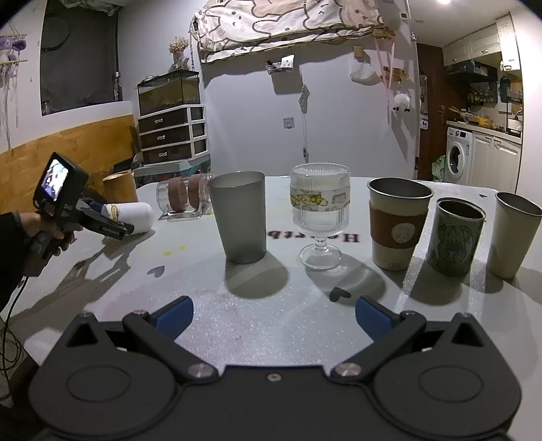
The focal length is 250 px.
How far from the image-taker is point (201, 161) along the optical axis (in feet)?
4.21

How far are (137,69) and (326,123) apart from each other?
1.25m

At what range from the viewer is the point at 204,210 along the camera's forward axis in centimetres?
52.6

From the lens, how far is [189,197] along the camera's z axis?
1.658 ft

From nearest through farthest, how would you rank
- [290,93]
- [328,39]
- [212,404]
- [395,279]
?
[212,404] < [395,279] < [328,39] < [290,93]

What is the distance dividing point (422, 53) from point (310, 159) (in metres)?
2.77

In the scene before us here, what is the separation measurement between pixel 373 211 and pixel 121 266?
0.38 meters

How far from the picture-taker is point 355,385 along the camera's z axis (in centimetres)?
5.0

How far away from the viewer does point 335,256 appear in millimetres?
334

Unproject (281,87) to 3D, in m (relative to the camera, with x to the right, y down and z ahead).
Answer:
(0.025, -0.744, 1.113)

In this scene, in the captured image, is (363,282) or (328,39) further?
(328,39)

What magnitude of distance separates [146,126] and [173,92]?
23.7 centimetres

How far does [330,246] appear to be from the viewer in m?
0.35

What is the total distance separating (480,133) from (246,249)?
2.65 meters

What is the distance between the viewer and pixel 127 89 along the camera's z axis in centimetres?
123.8

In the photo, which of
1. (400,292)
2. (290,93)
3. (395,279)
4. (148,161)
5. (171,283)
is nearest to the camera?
(400,292)

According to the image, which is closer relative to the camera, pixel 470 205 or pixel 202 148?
pixel 470 205

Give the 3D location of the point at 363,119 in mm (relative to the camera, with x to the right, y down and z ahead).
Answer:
(429, -570, 1096)

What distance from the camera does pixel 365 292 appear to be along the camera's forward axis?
0.881ft

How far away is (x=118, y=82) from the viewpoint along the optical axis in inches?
47.45

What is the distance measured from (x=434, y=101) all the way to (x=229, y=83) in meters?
2.82

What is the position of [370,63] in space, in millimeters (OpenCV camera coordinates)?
(449, -828, 945)

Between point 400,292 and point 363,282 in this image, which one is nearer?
point 400,292
